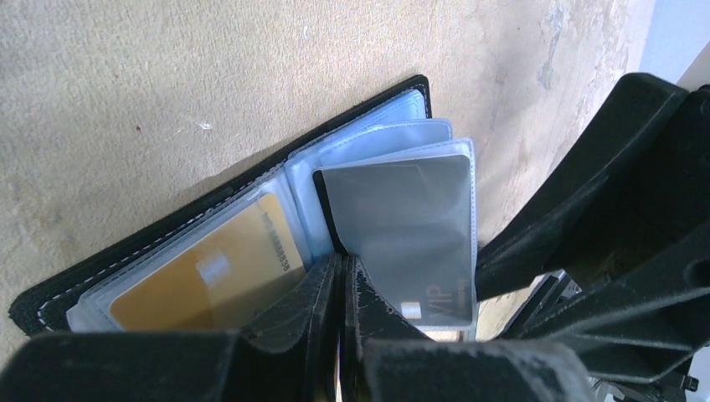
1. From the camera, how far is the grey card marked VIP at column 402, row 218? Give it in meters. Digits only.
0.130
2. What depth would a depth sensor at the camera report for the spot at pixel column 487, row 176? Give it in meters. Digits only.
0.244
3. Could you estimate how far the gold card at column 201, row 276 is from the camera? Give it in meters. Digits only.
0.105
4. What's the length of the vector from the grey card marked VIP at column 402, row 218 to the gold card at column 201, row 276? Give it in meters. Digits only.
0.069
